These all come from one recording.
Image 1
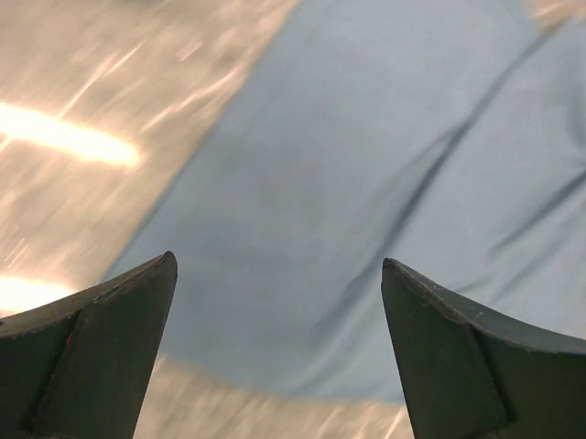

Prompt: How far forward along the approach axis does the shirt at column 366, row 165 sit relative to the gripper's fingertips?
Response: ~177 millimetres.

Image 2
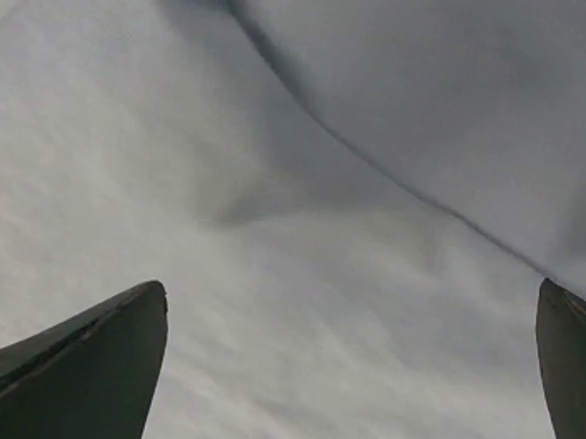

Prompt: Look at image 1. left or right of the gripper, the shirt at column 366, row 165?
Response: Right.

